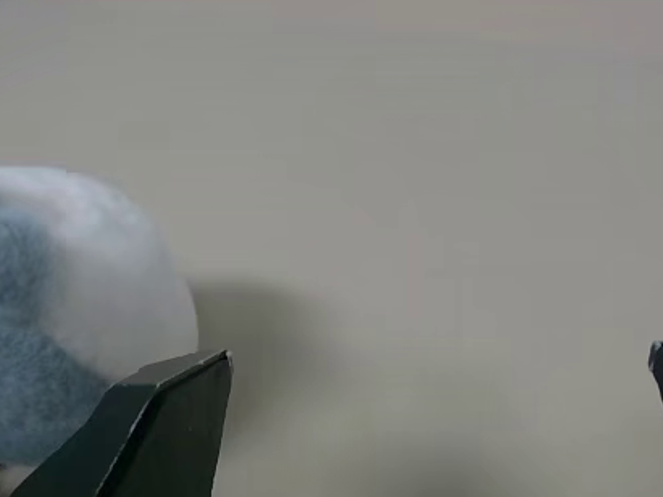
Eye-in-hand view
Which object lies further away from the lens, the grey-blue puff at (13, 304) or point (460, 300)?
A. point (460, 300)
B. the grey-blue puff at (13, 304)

A

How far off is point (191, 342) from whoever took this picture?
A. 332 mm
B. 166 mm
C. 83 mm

B

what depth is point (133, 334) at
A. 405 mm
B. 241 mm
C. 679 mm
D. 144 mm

D

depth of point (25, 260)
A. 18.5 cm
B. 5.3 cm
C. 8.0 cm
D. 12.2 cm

D

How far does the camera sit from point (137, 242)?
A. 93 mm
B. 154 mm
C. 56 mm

B

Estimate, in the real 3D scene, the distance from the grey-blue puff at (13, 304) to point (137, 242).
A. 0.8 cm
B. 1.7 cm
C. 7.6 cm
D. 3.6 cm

D

